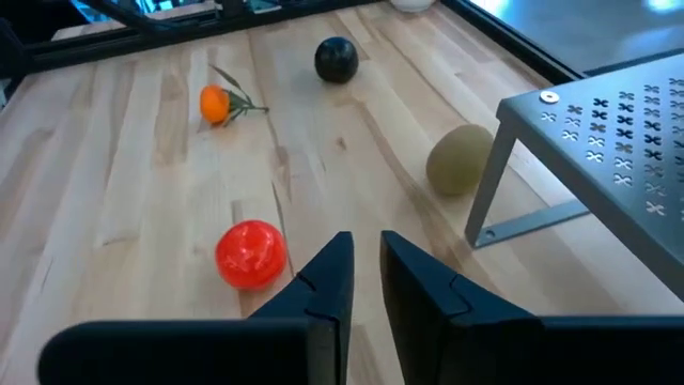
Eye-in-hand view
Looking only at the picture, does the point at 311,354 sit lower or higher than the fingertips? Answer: The point at 311,354 is lower in the picture.
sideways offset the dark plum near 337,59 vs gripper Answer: Estimate: 1.5 cm left.
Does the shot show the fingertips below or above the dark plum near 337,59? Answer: In the shot, the fingertips are below the dark plum near 337,59.
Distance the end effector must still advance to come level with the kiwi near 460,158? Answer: About 19.4 cm.
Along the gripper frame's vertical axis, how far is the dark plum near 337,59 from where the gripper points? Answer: Move 5.5 cm up.
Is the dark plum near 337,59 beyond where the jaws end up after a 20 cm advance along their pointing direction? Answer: Yes.
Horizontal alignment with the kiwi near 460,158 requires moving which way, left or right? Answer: Right, no doubt.
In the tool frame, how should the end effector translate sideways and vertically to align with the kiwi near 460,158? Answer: The gripper should go 9.2 cm right and 2.4 cm down.
